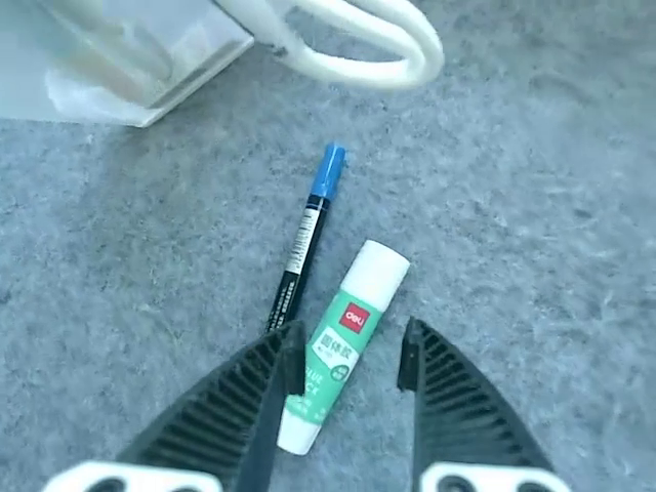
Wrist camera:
Question: the depth at pixel (340, 139)? Tell me briefly.
Answer: The camera is 222 millimetres from pixel (340, 139).

Question: Is pixel (343, 451) nearer the camera than pixel (117, 374), or is it the reverse? Tell me briefly.
Answer: Looks like pixel (343, 451).

Question: From where the camera is, is pixel (629, 421) the more distant one compared to pixel (586, 172)? Answer yes or no.
Answer: No.

Question: Estimate depth: the green-and-white glue stick located at (359, 297). Tell me briefly.
Answer: Close to 174 millimetres.

Question: Pixel (158, 259) nearer to the lens than pixel (74, 145)? Answer yes or no.
Answer: Yes.

